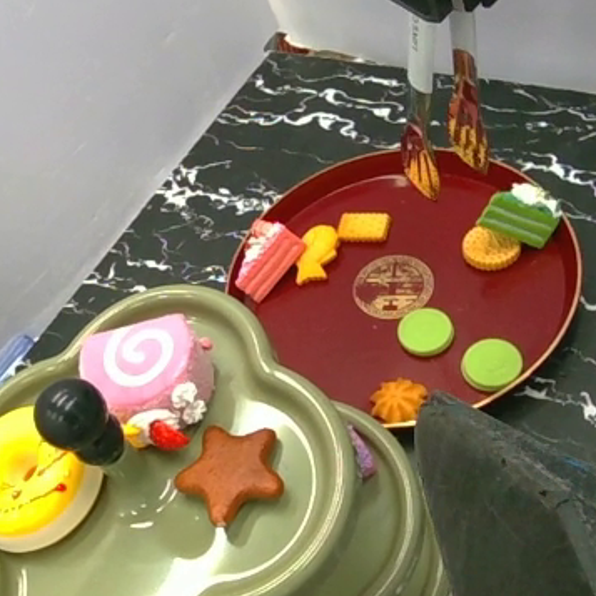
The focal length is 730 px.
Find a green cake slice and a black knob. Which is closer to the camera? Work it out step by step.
Green cake slice: at (521, 214), depth ~ 59.5 cm
Black knob: at (79, 424), depth ~ 28.1 cm
Comparison: 28.1 < 59.5
Closer: black knob
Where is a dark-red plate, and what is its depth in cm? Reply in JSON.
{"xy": [516, 303], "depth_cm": 59.4}
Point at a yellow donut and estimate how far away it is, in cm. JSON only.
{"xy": [39, 491], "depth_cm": 31.9}
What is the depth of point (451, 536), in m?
0.127
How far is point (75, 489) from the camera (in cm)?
32.1
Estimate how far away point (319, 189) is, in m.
0.732
